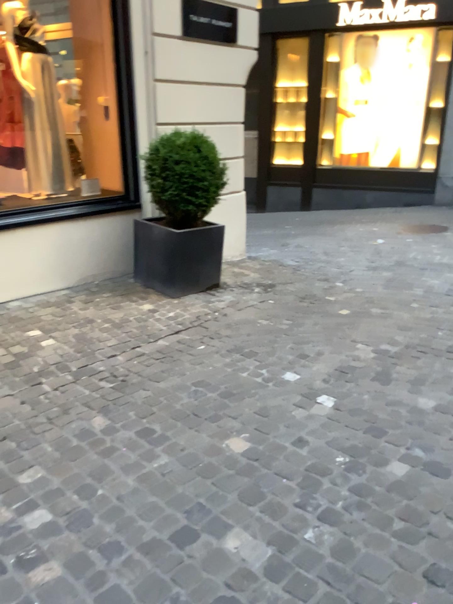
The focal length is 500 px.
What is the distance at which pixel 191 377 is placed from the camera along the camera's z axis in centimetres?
291

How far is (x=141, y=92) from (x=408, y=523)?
4119mm

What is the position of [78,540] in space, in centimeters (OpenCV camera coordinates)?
(-50, 83, 169)

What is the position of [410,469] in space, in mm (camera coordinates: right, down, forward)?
(742, 698, 1997)

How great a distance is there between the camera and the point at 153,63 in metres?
4.53

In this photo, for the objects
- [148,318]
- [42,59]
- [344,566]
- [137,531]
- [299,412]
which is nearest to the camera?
[344,566]

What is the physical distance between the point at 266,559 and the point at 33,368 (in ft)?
6.63

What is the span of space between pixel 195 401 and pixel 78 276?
2.32 m

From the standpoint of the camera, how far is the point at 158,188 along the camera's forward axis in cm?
421

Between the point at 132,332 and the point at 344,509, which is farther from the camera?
the point at 132,332

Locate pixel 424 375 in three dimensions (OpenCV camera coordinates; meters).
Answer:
(1.14, 0.45, 2.84)

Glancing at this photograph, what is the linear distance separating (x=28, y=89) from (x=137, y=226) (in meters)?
1.46

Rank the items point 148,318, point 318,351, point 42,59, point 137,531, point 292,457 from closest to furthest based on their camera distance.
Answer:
point 137,531 < point 292,457 < point 318,351 < point 148,318 < point 42,59

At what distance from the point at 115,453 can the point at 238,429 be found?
1.86ft

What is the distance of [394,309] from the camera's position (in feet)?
13.4

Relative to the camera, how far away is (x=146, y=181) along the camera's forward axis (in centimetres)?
427

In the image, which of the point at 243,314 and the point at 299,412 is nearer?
the point at 299,412

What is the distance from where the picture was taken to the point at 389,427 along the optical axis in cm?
232

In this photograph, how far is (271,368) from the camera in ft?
9.88

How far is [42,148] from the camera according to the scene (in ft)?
14.4

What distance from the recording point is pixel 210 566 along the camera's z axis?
157cm

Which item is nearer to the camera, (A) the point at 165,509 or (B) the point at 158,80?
(A) the point at 165,509

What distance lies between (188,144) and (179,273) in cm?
112
